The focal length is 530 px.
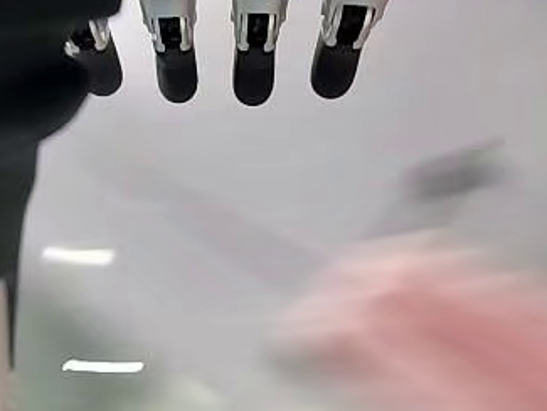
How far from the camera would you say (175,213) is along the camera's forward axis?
80.6 cm

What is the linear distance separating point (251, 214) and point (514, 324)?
378 millimetres

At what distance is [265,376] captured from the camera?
2.101 ft

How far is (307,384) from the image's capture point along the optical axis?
63.7cm

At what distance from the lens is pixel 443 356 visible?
0.623 m

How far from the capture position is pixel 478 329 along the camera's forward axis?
1.978ft

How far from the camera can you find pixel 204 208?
0.816 meters

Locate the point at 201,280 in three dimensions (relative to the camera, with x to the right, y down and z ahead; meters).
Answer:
(-0.100, 0.104, 0.727)

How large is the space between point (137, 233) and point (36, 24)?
742 millimetres

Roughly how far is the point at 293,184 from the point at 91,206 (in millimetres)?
325

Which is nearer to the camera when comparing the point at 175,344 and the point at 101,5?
the point at 101,5

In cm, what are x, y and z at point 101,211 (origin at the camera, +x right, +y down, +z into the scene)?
(-26.7, 0.9, 79.9)

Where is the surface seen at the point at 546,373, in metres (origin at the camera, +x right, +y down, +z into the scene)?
(0.275, 0.170, 0.577)

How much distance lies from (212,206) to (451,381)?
1.324ft

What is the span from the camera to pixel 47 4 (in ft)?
0.180

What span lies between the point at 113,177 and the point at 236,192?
0.206 meters

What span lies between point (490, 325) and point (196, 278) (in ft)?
1.189

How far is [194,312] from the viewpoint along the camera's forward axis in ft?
2.271

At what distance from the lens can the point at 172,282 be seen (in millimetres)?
721
